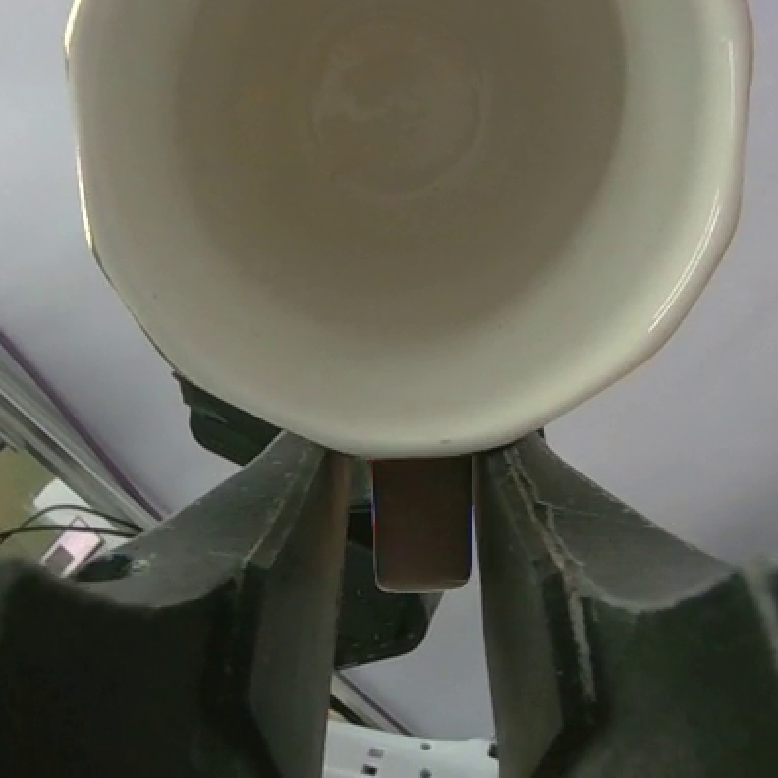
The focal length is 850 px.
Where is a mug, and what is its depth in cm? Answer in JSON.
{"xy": [411, 26], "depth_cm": 12.6}
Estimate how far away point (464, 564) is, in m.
0.13
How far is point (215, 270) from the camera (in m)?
0.11
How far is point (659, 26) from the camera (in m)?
0.10
